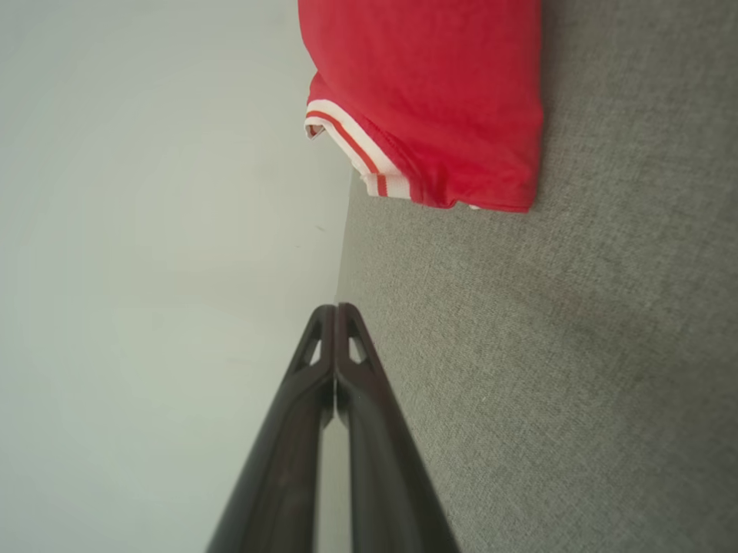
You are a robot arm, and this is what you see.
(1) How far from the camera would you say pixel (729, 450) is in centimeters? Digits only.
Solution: 9.0
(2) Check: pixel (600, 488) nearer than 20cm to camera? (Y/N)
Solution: Y.
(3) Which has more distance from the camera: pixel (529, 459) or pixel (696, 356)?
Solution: pixel (529, 459)
